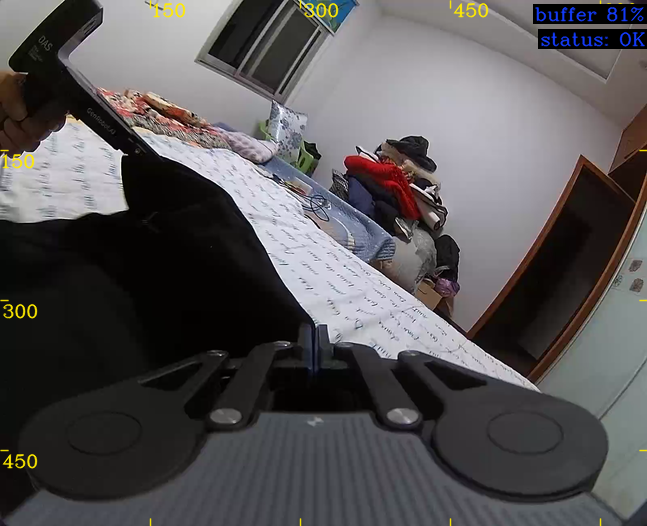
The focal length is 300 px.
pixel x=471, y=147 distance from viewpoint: 7.7ft.
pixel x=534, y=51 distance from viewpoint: 5.7ft.
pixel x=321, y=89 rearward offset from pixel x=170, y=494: 9.3ft.
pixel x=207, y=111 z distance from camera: 7.4ft.
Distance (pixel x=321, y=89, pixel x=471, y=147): 5.4ft.
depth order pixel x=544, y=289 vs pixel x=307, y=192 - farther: Pixel x=544, y=289.
